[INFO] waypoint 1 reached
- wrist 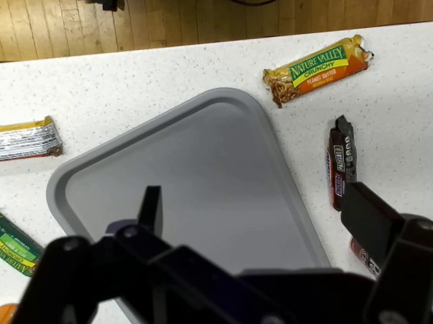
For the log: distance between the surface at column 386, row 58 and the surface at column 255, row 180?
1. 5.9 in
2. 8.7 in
2

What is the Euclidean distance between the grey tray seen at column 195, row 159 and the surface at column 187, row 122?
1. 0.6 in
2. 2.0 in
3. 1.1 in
2

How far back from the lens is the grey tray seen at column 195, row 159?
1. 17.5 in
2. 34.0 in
1

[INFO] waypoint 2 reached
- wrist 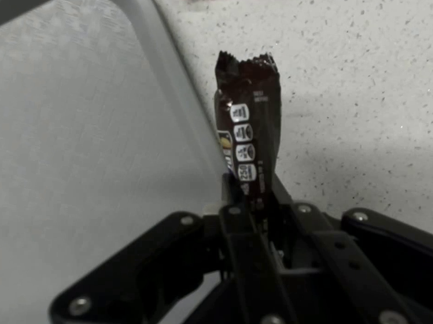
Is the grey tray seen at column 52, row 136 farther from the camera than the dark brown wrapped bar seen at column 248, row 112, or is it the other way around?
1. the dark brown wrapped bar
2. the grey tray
2

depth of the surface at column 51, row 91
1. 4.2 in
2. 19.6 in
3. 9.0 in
3

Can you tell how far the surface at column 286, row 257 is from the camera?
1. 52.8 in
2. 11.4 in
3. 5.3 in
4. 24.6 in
3

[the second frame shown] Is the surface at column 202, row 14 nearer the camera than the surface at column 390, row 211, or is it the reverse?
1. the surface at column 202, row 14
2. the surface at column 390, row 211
1

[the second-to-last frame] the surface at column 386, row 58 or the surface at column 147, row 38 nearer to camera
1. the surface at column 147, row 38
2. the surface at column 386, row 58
2

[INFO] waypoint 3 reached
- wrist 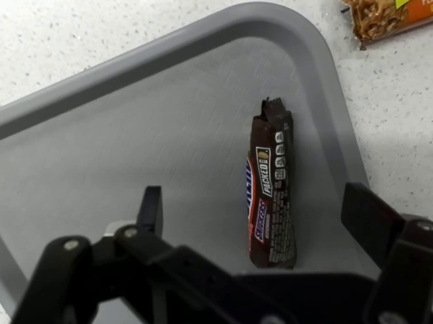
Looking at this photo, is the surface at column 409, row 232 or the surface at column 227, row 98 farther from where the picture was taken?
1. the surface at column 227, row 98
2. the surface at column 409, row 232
1

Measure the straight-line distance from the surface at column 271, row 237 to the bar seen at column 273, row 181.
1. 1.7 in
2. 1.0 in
1

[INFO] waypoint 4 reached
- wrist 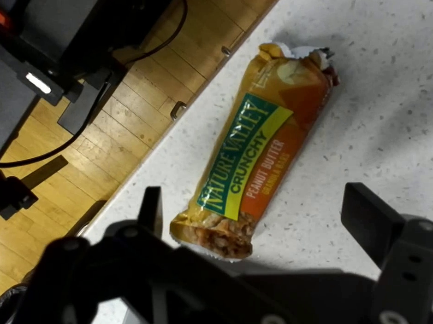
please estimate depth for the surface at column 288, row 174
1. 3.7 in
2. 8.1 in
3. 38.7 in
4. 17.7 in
2

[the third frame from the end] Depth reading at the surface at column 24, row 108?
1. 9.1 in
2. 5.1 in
1

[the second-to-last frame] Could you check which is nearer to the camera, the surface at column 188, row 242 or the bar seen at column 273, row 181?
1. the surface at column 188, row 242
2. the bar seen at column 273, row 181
2

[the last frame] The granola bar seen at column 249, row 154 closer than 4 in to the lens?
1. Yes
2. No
2

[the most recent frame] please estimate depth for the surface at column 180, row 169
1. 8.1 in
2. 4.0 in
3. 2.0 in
1

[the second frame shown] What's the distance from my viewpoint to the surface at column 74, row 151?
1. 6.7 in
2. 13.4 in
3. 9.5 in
3

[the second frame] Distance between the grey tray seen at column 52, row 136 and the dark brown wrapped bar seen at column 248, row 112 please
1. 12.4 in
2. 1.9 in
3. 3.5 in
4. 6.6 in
4

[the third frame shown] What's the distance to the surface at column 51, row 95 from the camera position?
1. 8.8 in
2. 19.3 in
1

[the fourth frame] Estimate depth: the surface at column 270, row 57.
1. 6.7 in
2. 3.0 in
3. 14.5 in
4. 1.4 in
1

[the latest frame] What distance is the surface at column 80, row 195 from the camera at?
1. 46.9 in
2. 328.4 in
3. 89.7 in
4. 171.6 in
1

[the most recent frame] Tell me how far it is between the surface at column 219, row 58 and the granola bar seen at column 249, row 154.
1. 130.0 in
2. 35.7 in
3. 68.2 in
2

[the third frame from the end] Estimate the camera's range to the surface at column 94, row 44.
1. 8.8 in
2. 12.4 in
1

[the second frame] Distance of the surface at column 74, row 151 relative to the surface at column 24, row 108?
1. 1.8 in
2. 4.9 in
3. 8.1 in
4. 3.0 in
1

